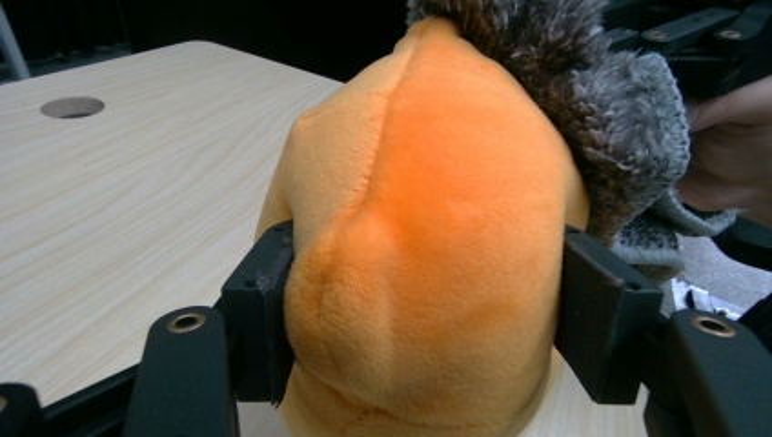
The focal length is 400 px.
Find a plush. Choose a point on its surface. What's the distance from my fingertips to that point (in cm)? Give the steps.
Where the fingertips would meet: at (419, 244), depth ~ 11.4 cm
Plush: at (503, 135), depth ~ 7.9 cm
Forward = object depth - fingertip depth = 7.9 - 11.4 = -3.5 cm
Right of the fingertips ~ 1.4 cm
Down from the fingertips ~ -2.4 cm
Straight-line distance = sqrt(forward**2 + right**2 + down**2) = sqrt((-3.5)**2 + 1.4**2 + (-2.4)**2) = 4.5 cm
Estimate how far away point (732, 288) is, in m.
1.363
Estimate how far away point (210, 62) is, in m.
0.512
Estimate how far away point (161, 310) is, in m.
0.220
